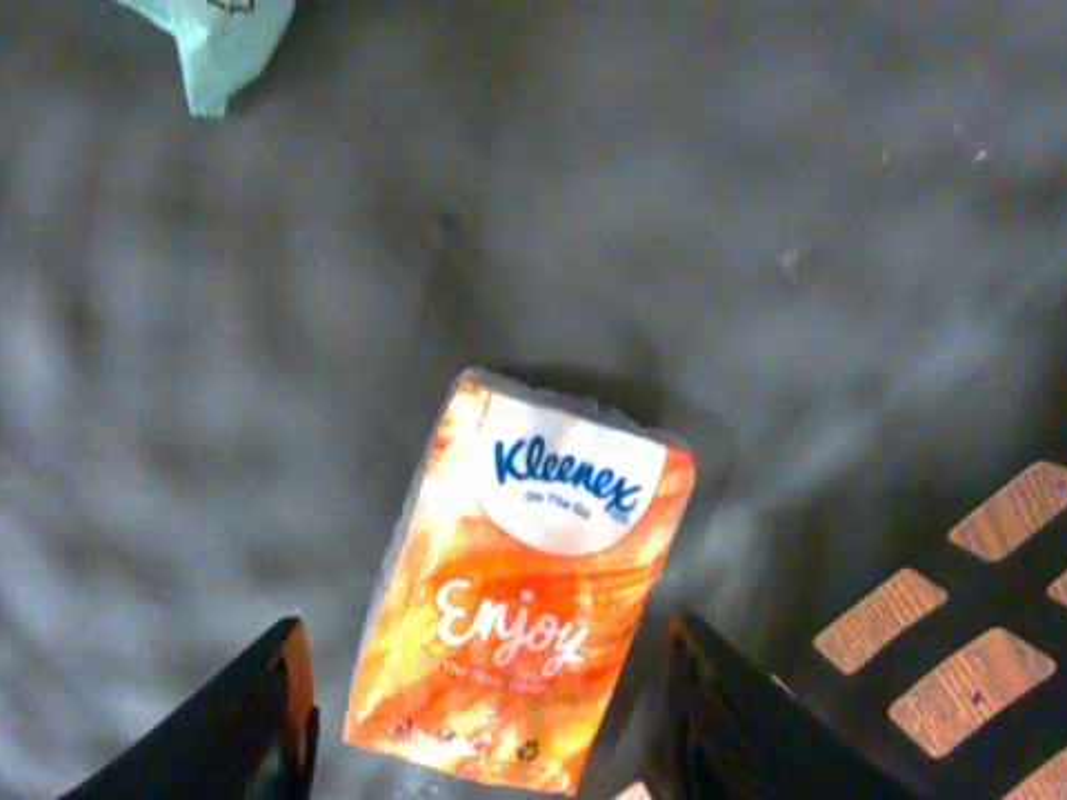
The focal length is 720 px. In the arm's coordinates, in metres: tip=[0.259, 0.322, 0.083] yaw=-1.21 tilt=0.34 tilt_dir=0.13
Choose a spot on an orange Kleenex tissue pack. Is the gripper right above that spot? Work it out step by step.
Orange Kleenex tissue pack: at (525, 590)
Going straight down, the gripper lands at: (472, 562)
Error right in the picture ~ 0.010 m
Error up in the picture ~ -0.005 m
Picture right, in the arm's axes = (cos(yaw), sin(yaw)) = (cos(-1.21), sin(-1.21)) = (0.353, -0.936)
Picture up, in the arm's axes = (-sin(yaw), cos(yaw)) = (0.936, 0.353)
Move = error right * picture right + error up * picture up = 0.010 * (0.353, -0.936) + (-0.005) * (0.936, 0.353) = (-0.001, -0.011) m
Target = tip + move = (0.259, 0.322) + (-0.001, -0.011) = (0.258, 0.311) m
Length of the move = sqrt((-0.001)**2 + (-0.011)**2) = 0.011 m
Lined up (within 0.02 m)? 0.011 < 0.02, so yes
